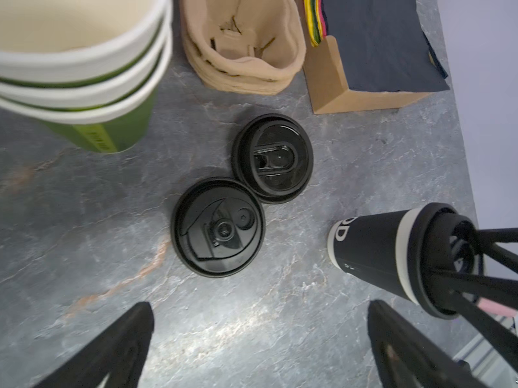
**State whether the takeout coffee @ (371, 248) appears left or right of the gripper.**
right

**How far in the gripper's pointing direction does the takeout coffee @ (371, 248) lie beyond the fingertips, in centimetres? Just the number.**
10.5

